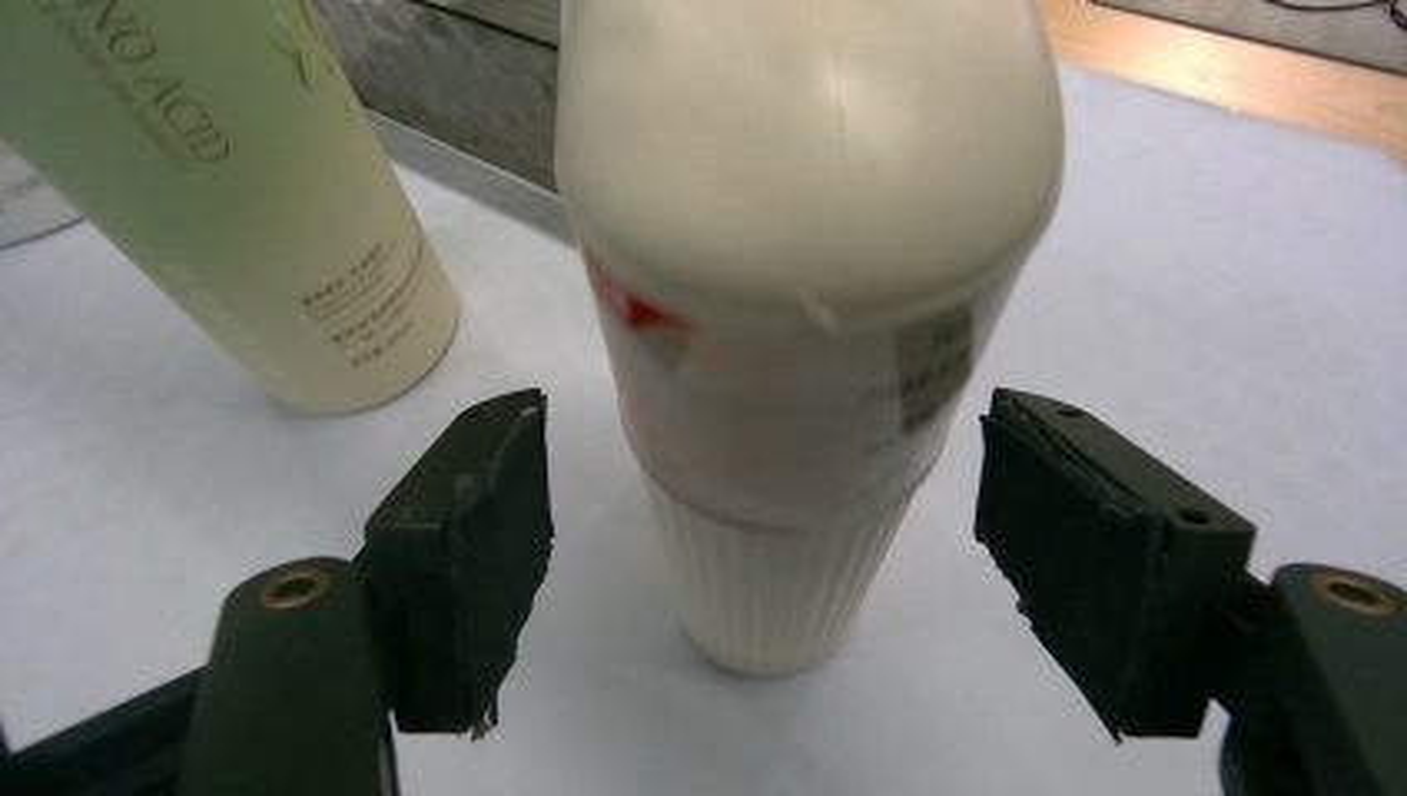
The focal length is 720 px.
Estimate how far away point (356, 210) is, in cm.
21.0
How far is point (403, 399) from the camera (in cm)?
26.4
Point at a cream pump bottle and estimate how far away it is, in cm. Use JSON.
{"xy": [184, 114], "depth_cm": 16.2}
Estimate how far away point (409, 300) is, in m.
0.243
